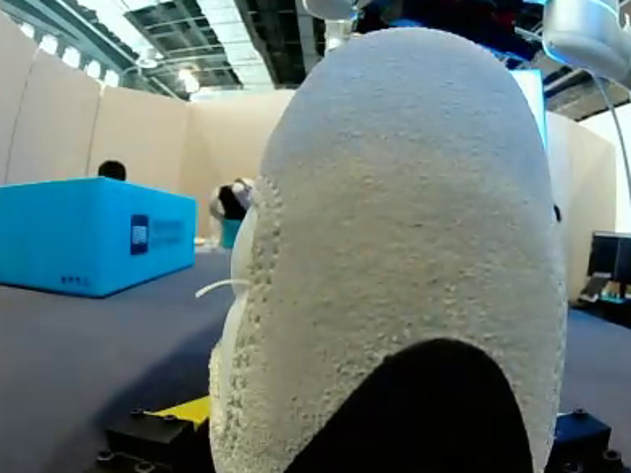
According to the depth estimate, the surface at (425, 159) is 63 mm from the camera.
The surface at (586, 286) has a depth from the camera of 1791 mm.
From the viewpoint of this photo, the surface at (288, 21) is 4675 mm away.
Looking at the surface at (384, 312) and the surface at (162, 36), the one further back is the surface at (162, 36).
